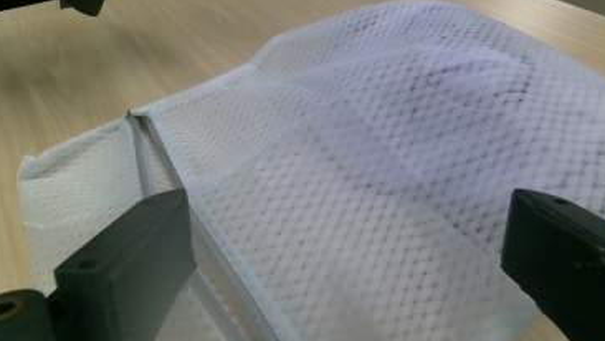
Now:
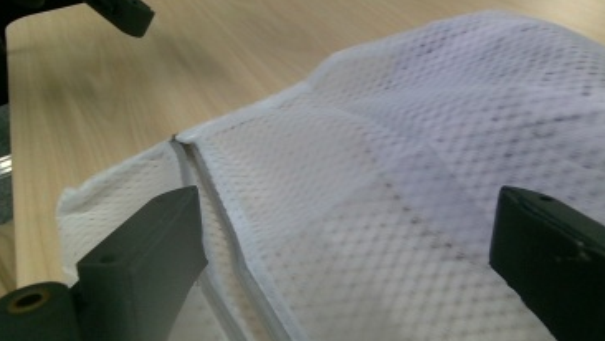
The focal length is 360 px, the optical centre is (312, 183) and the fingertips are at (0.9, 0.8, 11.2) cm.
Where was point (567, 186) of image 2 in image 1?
[452, 122]
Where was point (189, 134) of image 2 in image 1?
[143, 109]
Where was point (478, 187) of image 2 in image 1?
[383, 127]
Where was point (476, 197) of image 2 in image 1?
[382, 136]
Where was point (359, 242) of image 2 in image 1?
[284, 176]
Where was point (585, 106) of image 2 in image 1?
[465, 59]
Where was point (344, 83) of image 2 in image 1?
[284, 62]
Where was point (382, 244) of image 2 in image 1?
[303, 176]
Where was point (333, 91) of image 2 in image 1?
[274, 69]
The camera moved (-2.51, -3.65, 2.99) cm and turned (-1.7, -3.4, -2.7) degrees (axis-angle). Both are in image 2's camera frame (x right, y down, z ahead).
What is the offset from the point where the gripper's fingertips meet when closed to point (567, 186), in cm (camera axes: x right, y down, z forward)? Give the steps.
Same point in image 1: (452, 122)
Lens distortion: small
Corrected for the turn = (452, 122) rotated by (1.7, 3.4, 2.7) degrees = (481, 117)
Parallax in x = 481 − 567 = -86 px
Pixels from centre = 481 − 312 = 169 px
Depth = (focal length × move right − pixels from centre × move ahead) / parallax = (360 × (-2.51) − 169 × 2.99) / (-86) = (-903.6 − 505.31) / (-86) = -1408.91 / (-86) = 16.4 cm
Right of the camera ≈ 11.8 cm
Down from the camera ≈ 0.1 cm
From the fingertips = (right, down, depth) − fingertips = (11.8, 0.1, 16.4) − (0.9, 0.8, 11.2) = (10.9, -0.7, 5.2) cm
Between the fingers? no
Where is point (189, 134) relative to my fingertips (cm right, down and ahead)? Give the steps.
Same point in image 1: (143, 109)
Lens distortion: small
Corrected for the turn = (143, 109) rotated by (1.7, 3.4, 2.7) degrees = (171, 93)
Parallax in y = 93 − 134 = -41 px
Pixels from centre = 93 − 183 = -90 px
Depth = (focal length × move down − pixels from centre × move ahead) / parallax = (360 × (-3.65) − (-90) × 2.99) / (-41) = (-1314 − (-269.1)) / (-41) = -1044.9 / (-41) = 25.5 cm
Right of the camera = (x − centre x) × depth / focal length = (189 − 312) × 25.5 / 360 = -8.7 cm
Down from the camera = (y − centre y) × depth / focal length = (134 − 183) × 25.5 / 360 = -3.5 cm
From the fingertips = (right, down, depth) − fingertips = (-8.7, -3.5, 25.5) − (0.9, 0.8, 11.2) = (-9.6, -4.3, 14.3) cm
Between the fingers? no
